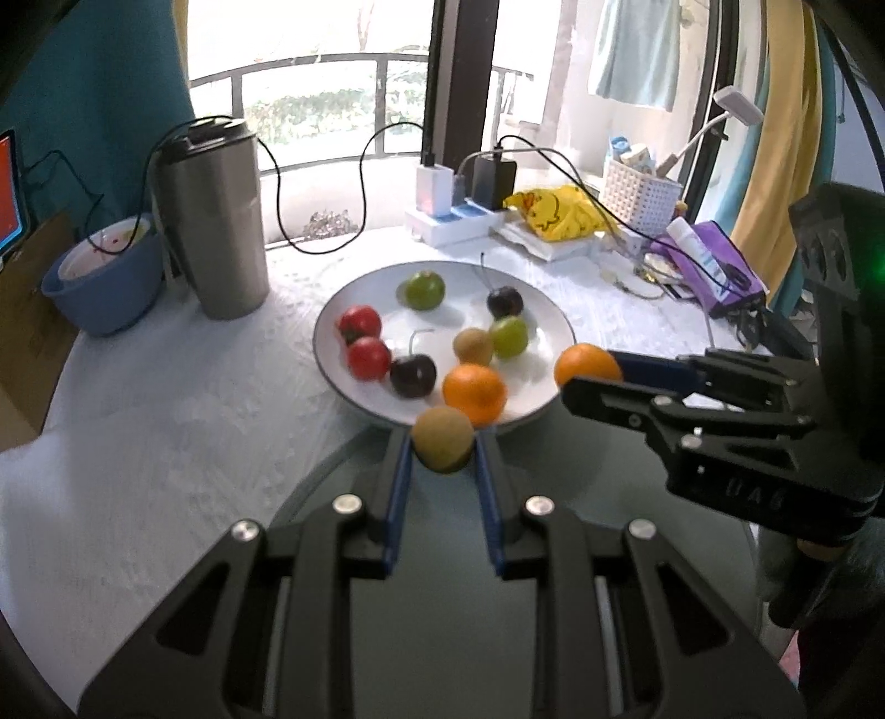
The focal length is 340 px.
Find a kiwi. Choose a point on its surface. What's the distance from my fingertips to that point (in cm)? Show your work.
Where the fingertips would meet: pixel (438, 445), depth ~ 13.1 cm
Kiwi: pixel (443, 438), depth ~ 11.4 cm
Ahead = object depth - fingertip depth = 11.4 - 13.1 = -1.7 cm
Right of the fingertips ~ 0.2 cm
Down from the fingertips ~ -0.7 cm
Total distance = sqrt(ahead**2 + right**2 + down**2) = sqrt((-1.7)**2 + 0.2**2 + (-0.7)**2) = 1.8 cm
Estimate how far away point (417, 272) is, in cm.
28.4
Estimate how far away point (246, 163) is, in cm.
19.1
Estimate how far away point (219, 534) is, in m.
0.134
